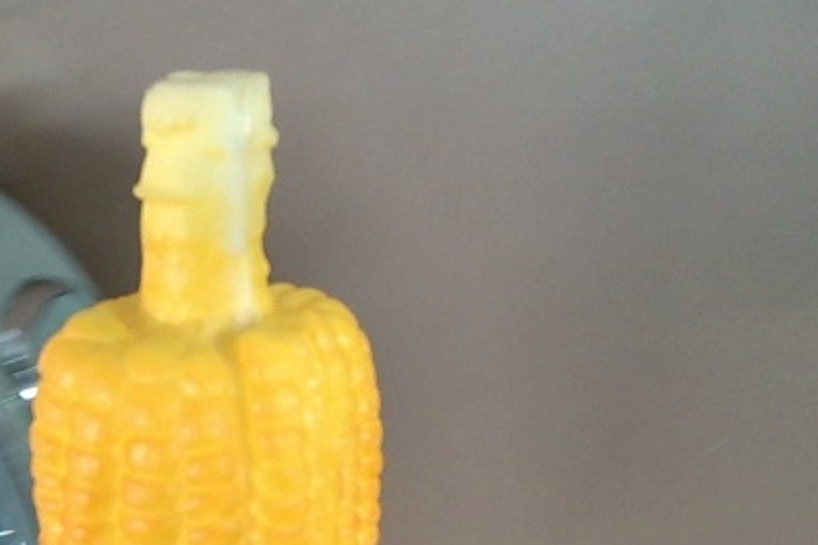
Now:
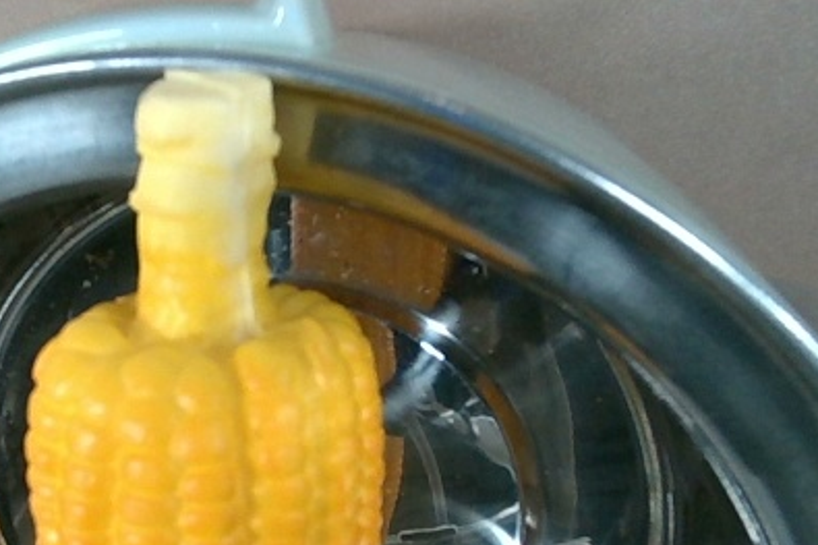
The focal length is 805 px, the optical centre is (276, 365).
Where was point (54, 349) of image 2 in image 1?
moved
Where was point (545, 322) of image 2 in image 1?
out of view
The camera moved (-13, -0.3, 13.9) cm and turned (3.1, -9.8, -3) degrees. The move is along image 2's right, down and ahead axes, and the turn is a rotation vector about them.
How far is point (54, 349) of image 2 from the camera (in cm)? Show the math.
Match in image 1: it moved, so can't triangulate
Estimated depth ≈ 10.8 cm
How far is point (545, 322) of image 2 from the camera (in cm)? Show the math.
Match in image 1: out of view, so can't triangulate
Estimated depth ≈ 18.0 cm
